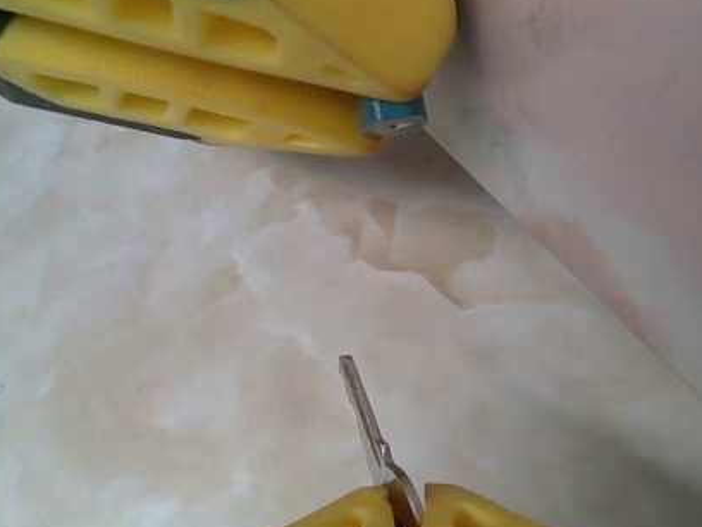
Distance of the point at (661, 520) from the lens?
5 inches.

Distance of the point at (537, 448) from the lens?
6 inches.

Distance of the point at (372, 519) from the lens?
3 inches.

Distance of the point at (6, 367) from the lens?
8 inches.

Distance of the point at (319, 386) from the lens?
7 inches.

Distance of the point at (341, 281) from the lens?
7 inches.

